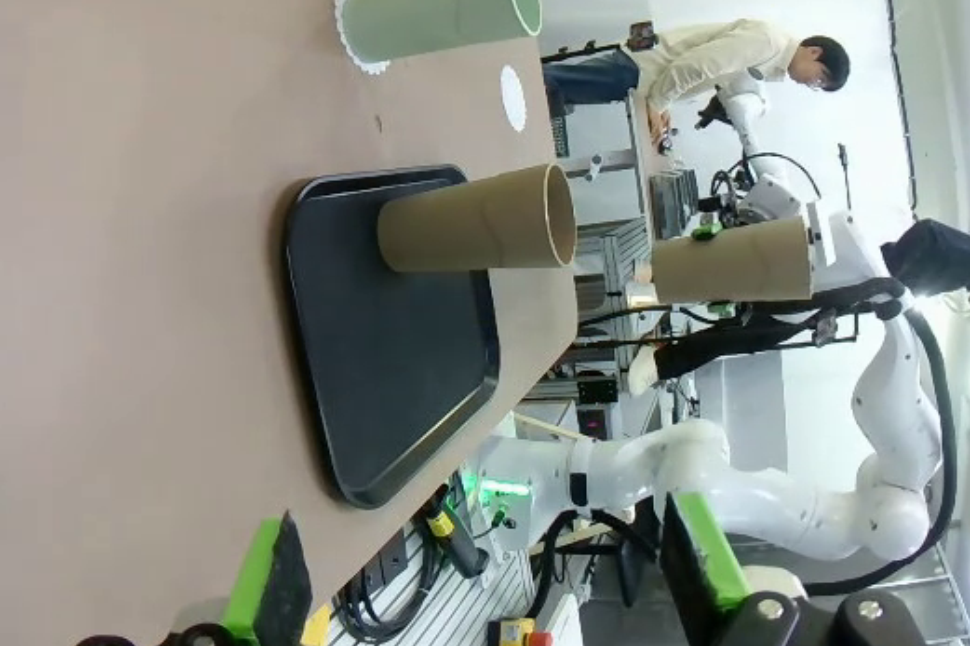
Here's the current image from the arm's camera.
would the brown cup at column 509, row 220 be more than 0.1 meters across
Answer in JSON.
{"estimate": false}
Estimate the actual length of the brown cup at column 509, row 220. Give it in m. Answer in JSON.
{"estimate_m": 0.171}
